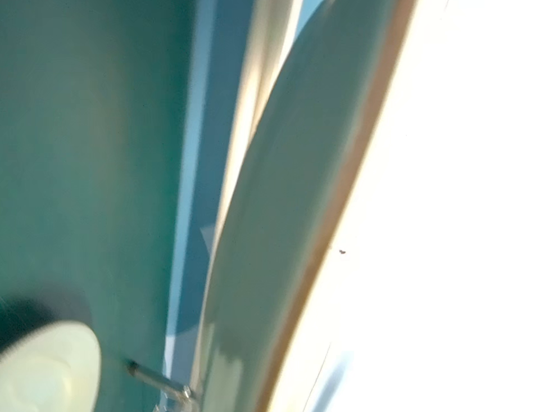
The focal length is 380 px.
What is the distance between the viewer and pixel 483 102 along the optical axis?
343 millimetres

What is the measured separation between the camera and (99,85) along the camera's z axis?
0.753 feet

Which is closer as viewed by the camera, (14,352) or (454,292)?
(14,352)

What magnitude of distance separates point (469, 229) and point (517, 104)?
4.36 inches

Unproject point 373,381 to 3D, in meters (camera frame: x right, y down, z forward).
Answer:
(0.123, 0.215, 0.522)

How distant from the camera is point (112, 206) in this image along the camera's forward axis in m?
0.291

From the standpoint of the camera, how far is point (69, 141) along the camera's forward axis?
216 millimetres

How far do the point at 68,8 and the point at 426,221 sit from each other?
1.156 ft

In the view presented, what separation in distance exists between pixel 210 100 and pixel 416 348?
0.356 metres

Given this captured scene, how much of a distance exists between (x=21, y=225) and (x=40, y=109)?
6.3cm

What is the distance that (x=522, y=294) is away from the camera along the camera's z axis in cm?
41.3

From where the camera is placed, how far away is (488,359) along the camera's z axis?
1.499 ft

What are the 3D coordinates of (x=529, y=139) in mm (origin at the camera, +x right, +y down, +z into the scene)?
(199, -50, 349)

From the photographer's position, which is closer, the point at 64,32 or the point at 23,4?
the point at 23,4

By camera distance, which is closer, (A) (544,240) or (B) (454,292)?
(A) (544,240)

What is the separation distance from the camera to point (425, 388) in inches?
19.83

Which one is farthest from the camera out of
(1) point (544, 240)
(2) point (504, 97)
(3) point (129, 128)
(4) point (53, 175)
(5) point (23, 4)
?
(1) point (544, 240)

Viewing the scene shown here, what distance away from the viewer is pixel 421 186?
389mm

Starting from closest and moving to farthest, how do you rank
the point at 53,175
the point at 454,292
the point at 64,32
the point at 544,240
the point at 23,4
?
the point at 23,4
the point at 64,32
the point at 53,175
the point at 544,240
the point at 454,292

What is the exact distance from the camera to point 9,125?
16.8cm

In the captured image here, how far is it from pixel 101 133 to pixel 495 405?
51.1 centimetres

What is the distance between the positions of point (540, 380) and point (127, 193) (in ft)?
1.521

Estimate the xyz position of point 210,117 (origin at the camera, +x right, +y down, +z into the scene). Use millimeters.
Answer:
(-68, -82, 379)
